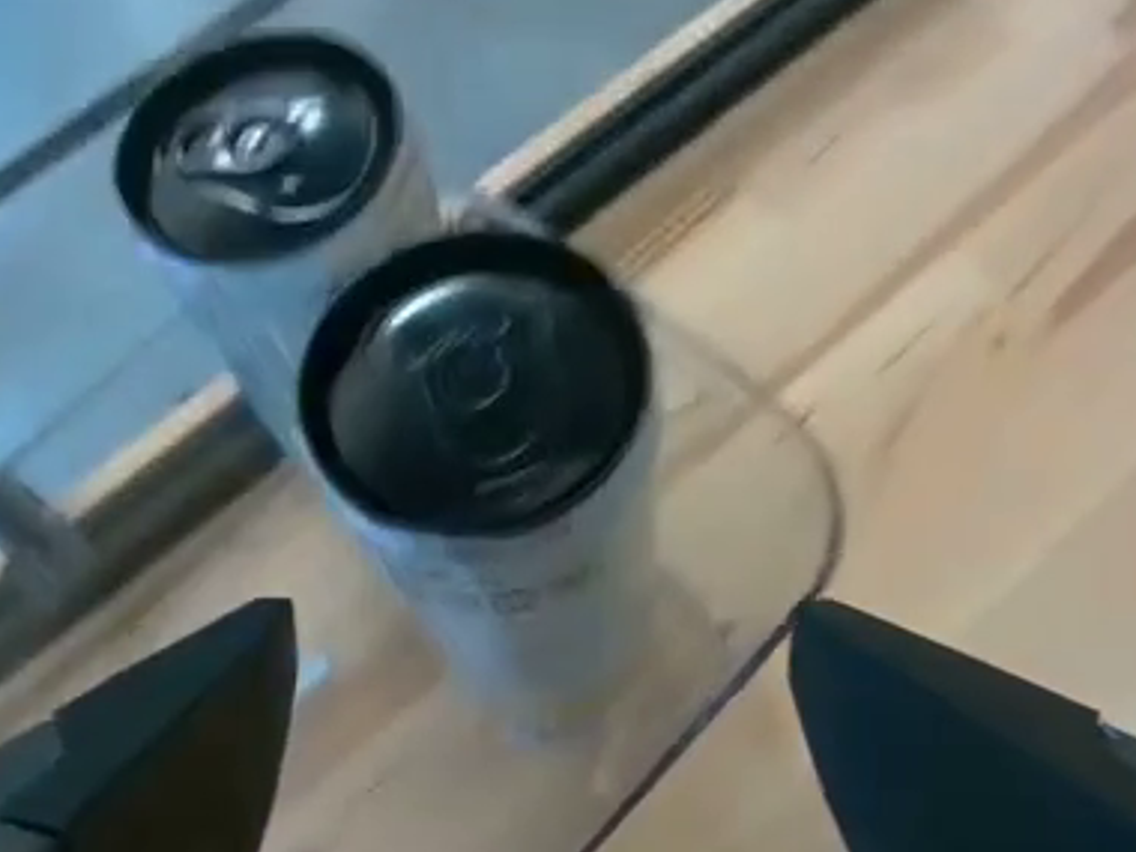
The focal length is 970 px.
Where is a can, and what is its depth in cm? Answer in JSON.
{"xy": [273, 171], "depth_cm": 17.1}
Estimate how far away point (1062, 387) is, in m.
0.297
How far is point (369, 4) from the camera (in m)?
1.740
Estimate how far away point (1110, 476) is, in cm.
28.3
